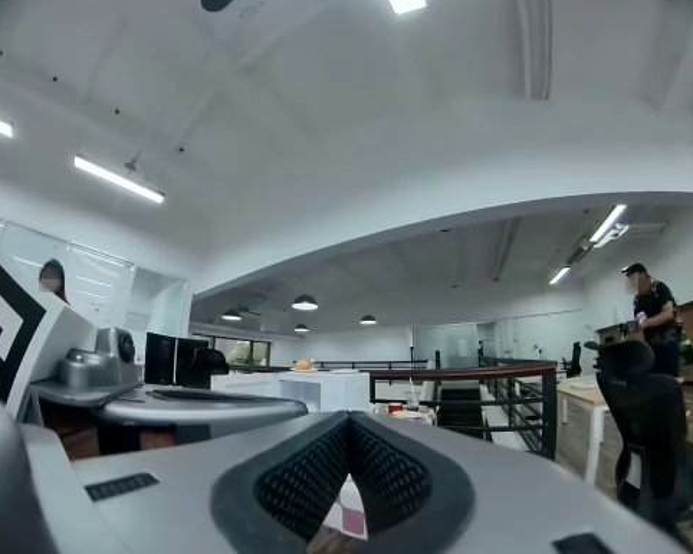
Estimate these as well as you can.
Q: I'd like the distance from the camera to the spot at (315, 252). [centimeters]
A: 223.9 cm
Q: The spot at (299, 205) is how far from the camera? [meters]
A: 2.631 m
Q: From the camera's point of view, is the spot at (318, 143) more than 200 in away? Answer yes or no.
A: no
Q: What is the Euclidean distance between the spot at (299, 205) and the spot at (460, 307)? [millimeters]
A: 4595 mm
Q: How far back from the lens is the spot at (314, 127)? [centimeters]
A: 247.9 cm
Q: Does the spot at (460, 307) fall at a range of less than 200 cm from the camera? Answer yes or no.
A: no
